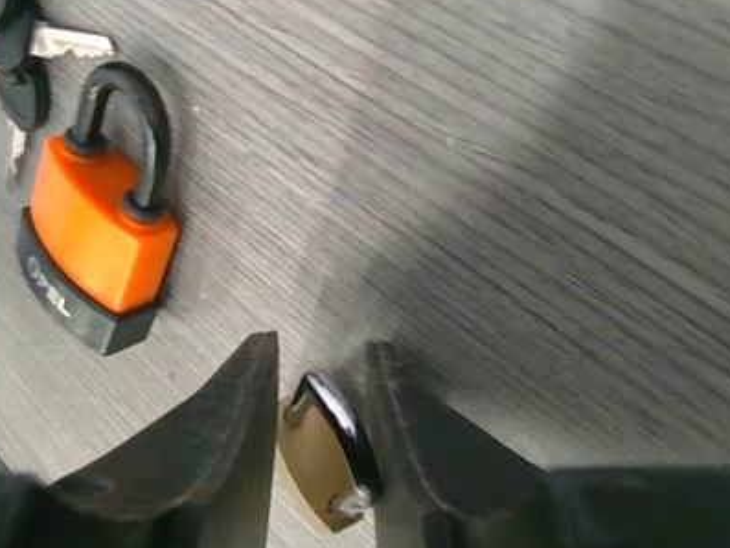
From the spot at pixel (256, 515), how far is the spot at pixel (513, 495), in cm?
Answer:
5.9 cm.
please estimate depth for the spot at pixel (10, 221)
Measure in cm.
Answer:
24.4 cm.
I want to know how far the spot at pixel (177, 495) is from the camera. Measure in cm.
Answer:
7.1 cm.
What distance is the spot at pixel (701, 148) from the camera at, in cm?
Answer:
9.8 cm.
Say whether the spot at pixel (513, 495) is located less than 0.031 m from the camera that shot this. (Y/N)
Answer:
N.
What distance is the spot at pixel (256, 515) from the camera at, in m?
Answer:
0.117 m.
